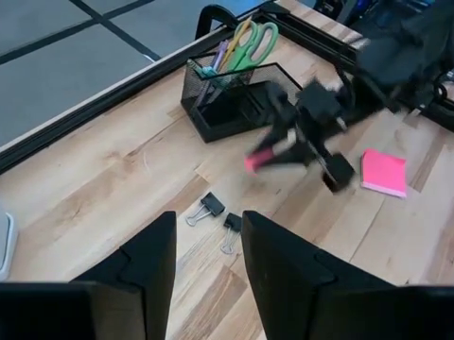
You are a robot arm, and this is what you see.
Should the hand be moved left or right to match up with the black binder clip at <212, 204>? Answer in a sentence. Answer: Horizontally, the black binder clip at <212, 204> is offset from the gripper to the right.
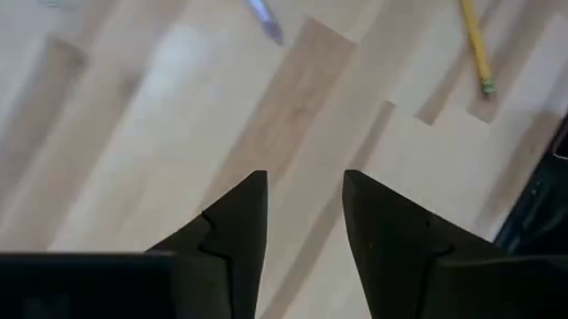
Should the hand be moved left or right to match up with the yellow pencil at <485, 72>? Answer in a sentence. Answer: Horizontally, the yellow pencil at <485, 72> is offset from the gripper to the right.
